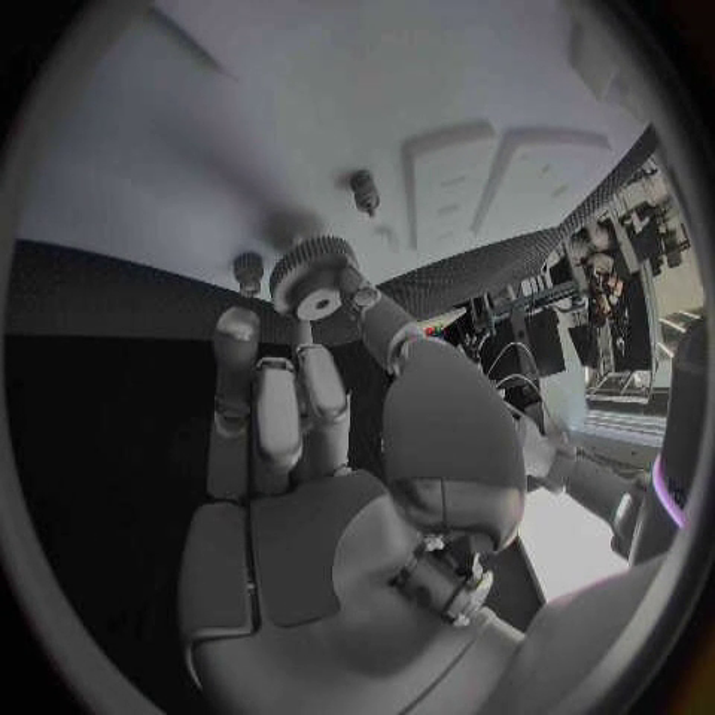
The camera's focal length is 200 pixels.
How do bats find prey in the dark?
Many bats use echolocation, making calls and listening for the echoes.
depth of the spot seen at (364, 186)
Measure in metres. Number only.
0.091
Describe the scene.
A grey robotic hand holds a toothed gear near a pale work surface, where two smaller ridged parts can also be seen. The view is through a round, fisheye-like lens with dark edges. Equipment and cables are visible in the background on the right.
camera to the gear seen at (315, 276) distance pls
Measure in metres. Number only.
0.115
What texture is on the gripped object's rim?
ridged
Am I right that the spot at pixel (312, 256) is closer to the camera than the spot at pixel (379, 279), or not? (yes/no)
Yes
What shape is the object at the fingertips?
round
